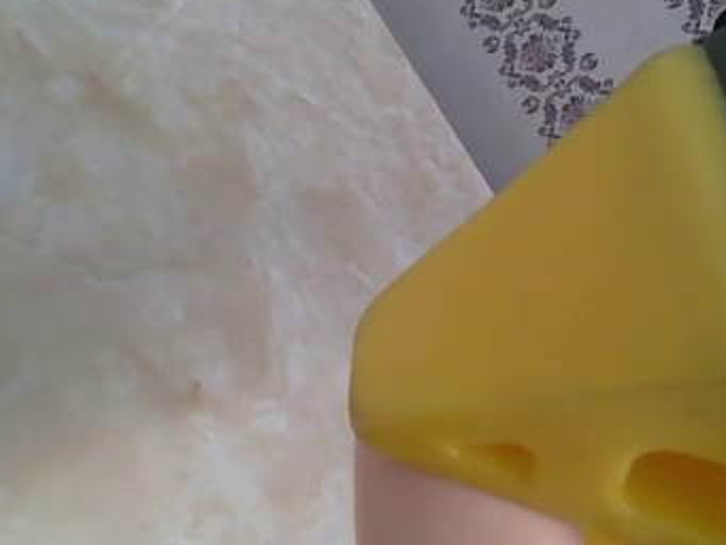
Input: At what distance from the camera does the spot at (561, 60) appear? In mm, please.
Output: Depth: 658 millimetres.
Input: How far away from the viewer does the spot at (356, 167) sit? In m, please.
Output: Maybe 0.480 metres.
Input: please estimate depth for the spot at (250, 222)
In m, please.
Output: The spot at (250, 222) sits about 0.371 metres away.
